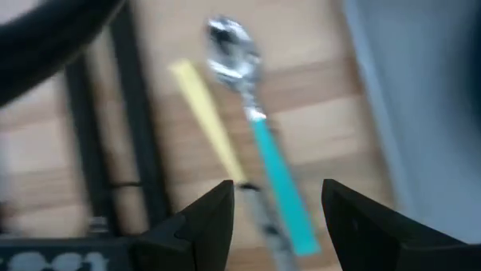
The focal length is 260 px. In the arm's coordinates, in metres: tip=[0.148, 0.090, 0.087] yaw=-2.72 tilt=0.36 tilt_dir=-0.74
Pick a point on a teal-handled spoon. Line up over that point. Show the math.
Teal-handled spoon: pixel (267, 161)
Going straight down, the gripper lands at: (289, 167)
Offset right in the image ≈ -0.018 m
Offset up in the image ≈ 0.005 m
Image right, in the arm's axes = (cos(yaw), sin(yaw)) = (cos(-2.72), sin(-2.72)) = (-0.912, -0.409)
Image up, in the arm's axes = (-sin(yaw), cos(yaw)) = (0.409, -0.912)
Move = offset right × image right + offset up × image up = -0.018 × (-0.912, -0.409) + 0.005 × (0.409, -0.912) = (0.018, 0.003) m
Target = tip + move = (0.148, 0.090) + (0.018, 0.003) = (0.166, 0.093) m
Length of the move = √(0.018² + 0.003²) = 0.018 m
Lined up to begin with (within 0.02 m)? 0.018 < 0.02, so yes
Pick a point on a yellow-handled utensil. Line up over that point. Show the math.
Yellow-handled utensil: pixel (209, 120)
Going straight down, the gripper lands at: (289, 167)
Offset right in the image ≈ -0.067 m
Offset up in the image ≈ 0.039 m
Image right, in the arm's axes = (cos(yaw), sin(yaw)) = (cos(-2.72), sin(-2.72)) = (-0.912, -0.409)
Image up, in the arm's axes = (-sin(yaw), cos(yaw)) = (0.409, -0.912)
Move = offset right × image right + offset up × image up = -0.067 × (-0.912, -0.409) + 0.039 × (0.409, -0.912) = (0.077, -0.008) m
Target = tip + move = (0.148, 0.090) + (0.077, -0.008) = (0.225, 0.082) m
Length of the move = √(0.077² + (-0.008)²) = 0.077 m
Lined up to begin with (within 0.02 m)? 0.077 ≥ 0.02, so no
